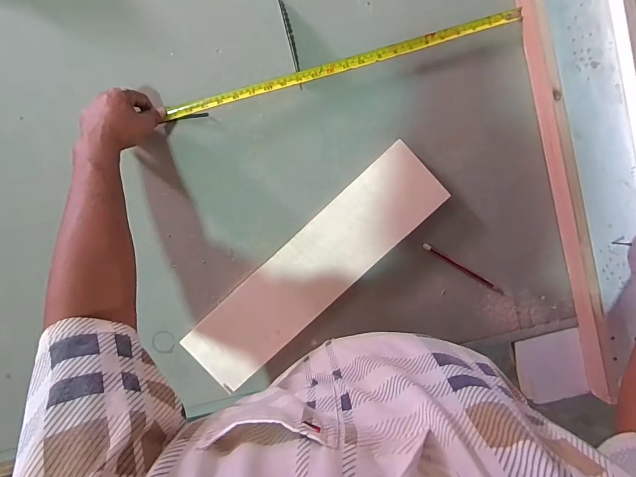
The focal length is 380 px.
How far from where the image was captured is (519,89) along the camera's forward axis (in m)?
0.604

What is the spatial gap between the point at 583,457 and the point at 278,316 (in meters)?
0.431

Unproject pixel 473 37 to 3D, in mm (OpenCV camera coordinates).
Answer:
(241, -313, 591)

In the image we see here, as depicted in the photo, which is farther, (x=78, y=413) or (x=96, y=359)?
(x=96, y=359)

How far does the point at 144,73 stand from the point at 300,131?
26.2 cm

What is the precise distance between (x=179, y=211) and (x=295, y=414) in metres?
0.420

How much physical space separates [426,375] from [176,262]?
434 mm

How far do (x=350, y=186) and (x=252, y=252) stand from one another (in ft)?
0.626

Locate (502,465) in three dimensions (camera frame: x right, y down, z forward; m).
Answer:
(0.132, 0.161, 0.270)

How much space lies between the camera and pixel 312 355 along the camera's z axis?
48.0 cm

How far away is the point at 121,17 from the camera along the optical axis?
1.944 feet

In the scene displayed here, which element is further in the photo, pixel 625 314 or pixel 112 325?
pixel 625 314

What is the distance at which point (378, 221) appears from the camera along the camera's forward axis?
0.610m

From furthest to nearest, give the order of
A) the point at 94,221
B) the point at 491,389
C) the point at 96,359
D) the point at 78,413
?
the point at 94,221
the point at 491,389
the point at 96,359
the point at 78,413

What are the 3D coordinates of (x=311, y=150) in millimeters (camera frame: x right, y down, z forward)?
(-10, -142, 613)

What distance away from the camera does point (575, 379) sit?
2.158ft

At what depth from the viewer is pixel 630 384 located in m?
0.478

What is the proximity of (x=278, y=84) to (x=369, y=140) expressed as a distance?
16.9 centimetres

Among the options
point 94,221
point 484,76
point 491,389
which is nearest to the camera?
point 491,389

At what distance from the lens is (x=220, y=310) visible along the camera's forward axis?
0.626 metres

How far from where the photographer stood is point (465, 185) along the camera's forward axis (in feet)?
2.015

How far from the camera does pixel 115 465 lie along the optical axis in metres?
0.251

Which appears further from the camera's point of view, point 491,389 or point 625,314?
point 625,314
